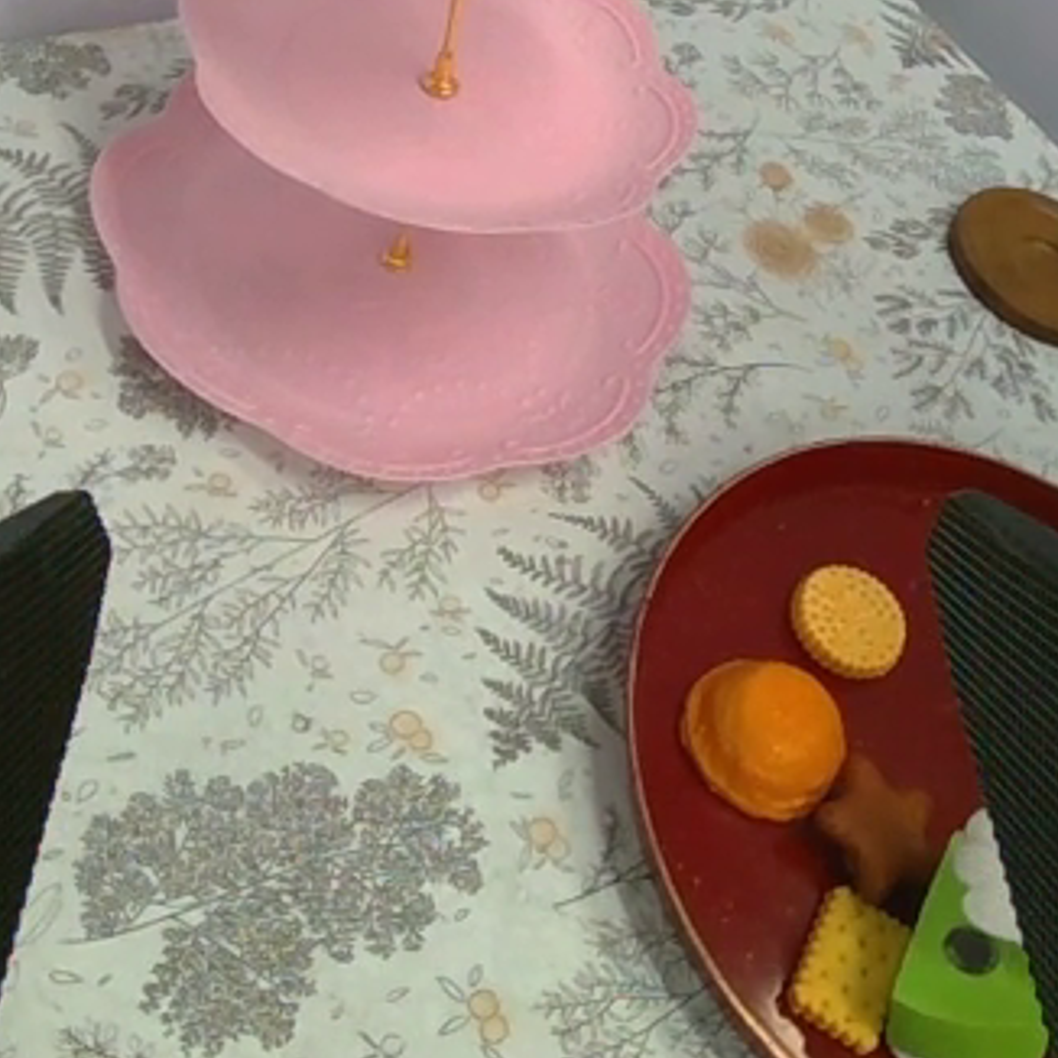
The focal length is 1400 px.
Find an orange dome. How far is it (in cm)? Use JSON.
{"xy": [761, 725], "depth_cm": 50.0}
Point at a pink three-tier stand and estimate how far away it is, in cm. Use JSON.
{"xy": [397, 261], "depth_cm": 62.4}
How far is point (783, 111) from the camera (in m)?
0.791
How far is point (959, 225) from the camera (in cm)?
75.5
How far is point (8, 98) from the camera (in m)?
0.629
